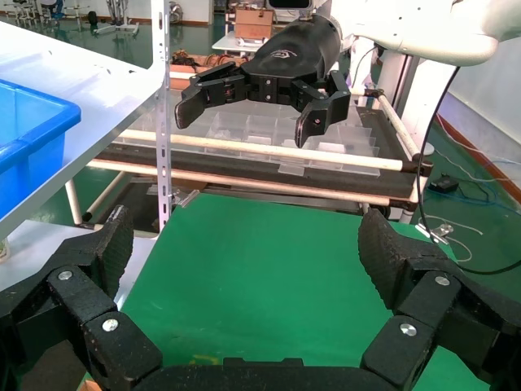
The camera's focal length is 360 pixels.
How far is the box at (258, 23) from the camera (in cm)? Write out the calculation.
Physical span ≈ 34.1 cm
Opposite edges: (235, 23), (272, 24)
Span in the image = sqrt((272 - 235)^2 + (24 - 23)^2) = 37 px
Distance from the camera = focal length * physical span / span in the image = 360 * 34.1 / 37 = 331.8 cm
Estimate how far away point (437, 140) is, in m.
3.230
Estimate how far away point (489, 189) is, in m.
2.551
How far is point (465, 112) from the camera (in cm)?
314.5
